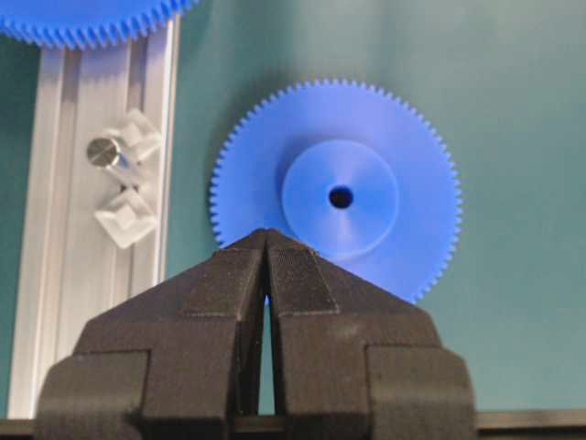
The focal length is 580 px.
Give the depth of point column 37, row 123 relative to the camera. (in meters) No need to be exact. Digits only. 0.29
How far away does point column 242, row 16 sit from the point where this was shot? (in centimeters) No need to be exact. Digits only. 33
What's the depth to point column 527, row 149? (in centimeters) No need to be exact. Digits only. 33
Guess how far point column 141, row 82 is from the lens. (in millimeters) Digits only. 295
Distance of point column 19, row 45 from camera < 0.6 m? yes
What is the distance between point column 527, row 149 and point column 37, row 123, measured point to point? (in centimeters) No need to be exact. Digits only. 26
